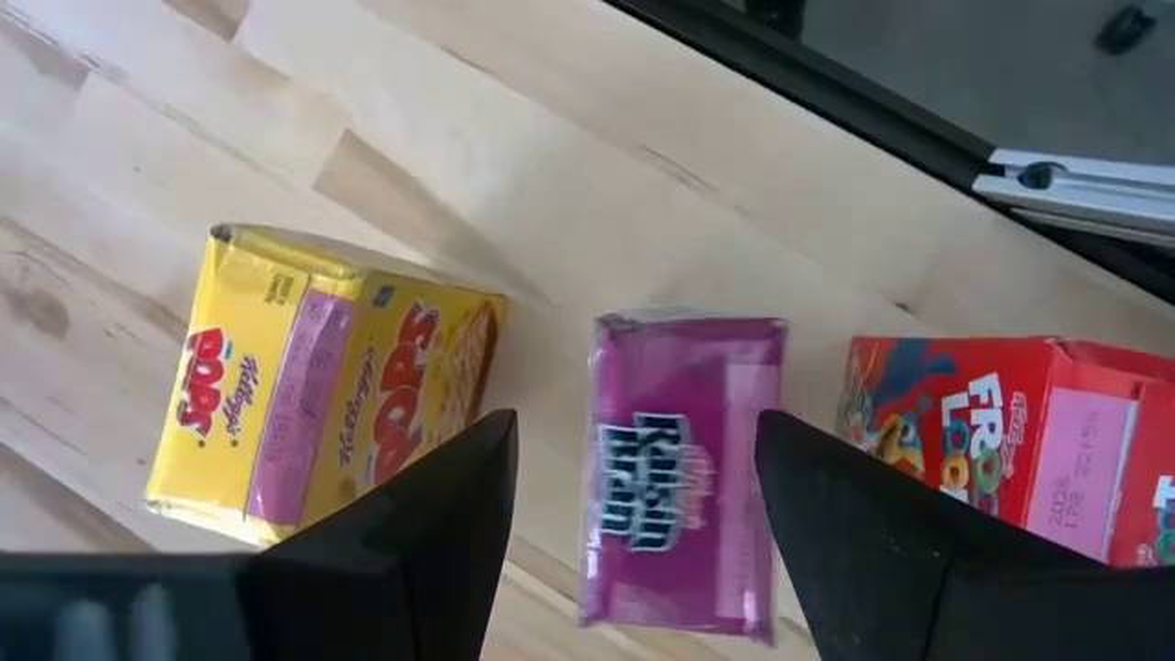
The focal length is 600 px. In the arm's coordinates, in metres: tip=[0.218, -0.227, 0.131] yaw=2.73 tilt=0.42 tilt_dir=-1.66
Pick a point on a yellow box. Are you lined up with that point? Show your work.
Yellow box: pixel (340, 347)
Spot straight below the gripper: (652, 425)
Offset right in the picture ~ -0.073 m
Offset up in the picture ~ 0.018 m
Picture right, in the arm's axes = (cos(yaw), sin(yaw)) = (cos(2.73), sin(2.73)) = (-0.916, 0.400)
Picture up, in the arm's axes = (-sin(yaw), cos(yaw)) = (-0.400, -0.916)
Move = offset right * picture right + offset up * picture up = -0.073 * (-0.916, 0.400) + 0.018 * (-0.400, -0.916) = (0.060, -0.046) m
New position = tip + move = (0.218, -0.227) + (0.060, -0.046) = (0.278, -0.273) m
Length of the move = sqrt(0.060**2 + (-0.046)**2) = 0.076 m
Lined up (within 0.02 m)? 0.076 >= 0.02, so no
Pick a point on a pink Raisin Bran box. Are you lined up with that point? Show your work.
Pink Raisin Bran box: pixel (680, 548)
Spot straight below the gripper: (652, 425)
Offset right in the picture ~ 0.006 m
Offset up in the picture ~ -0.027 m
Picture right, in the arm's axes = (cos(yaw), sin(yaw)) = (cos(2.73), sin(2.73)) = (-0.916, 0.400)
Picture up, in the arm's axes = (-sin(yaw), cos(yaw)) = (-0.400, -0.916)
Move = offset right * picture right + offset up * picture up = 0.006 * (-0.916, 0.400) + (-0.027) * (-0.400, -0.916) = (0.005, 0.027) m
New position = tip + move = (0.218, -0.227) + (0.005, 0.027) = (0.223, -0.200) m
Length of the move = sqrt(0.005**2 + 0.027**2) = 0.027 m
Lined up (within 0.02 m)? 0.027 >= 0.02, so no
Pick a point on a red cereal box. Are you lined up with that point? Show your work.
Red cereal box: pixel (1021, 421)
Spot straight below the gripper: (652, 425)
Offset right in the picture ~ 0.080 m
Offset up in the picture ~ 0.001 m
Picture right, in the arm's axes = (cos(yaw), sin(yaw)) = (cos(2.73), sin(2.73)) = (-0.916, 0.400)
Picture up, in the arm's axes = (-sin(yaw), cos(yaw)) = (-0.400, -0.916)
Move = offset right * picture right + offset up * picture up = 0.080 * (-0.916, 0.400) + 0.001 * (-0.400, -0.916) = (-0.074, 0.031) m
New position = tip + move = (0.218, -0.227) + (-0.074, 0.031) = (0.144, -0.196) m
Length of the move = sqrt((-0.074)**2 + 0.031**2) = 0.080 m
Lined up (within 0.02 m)? 0.080 >= 0.02, so no
